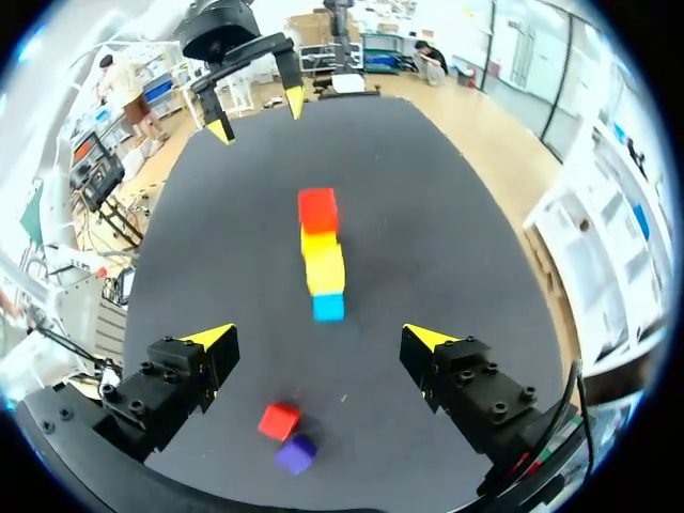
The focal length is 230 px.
The real-world width of the yellow cube at pixel (324,262) is close to 1.3 inches.
The Euclidean distance from the blue cube at pixel (328,307) to the red cube at pixel (279,421) measures 5.2 inches.
Comparing how far the blue cube at pixel (328,307) and the yellow cube at pixel (324,262) are from the camera, the nearer is the yellow cube.
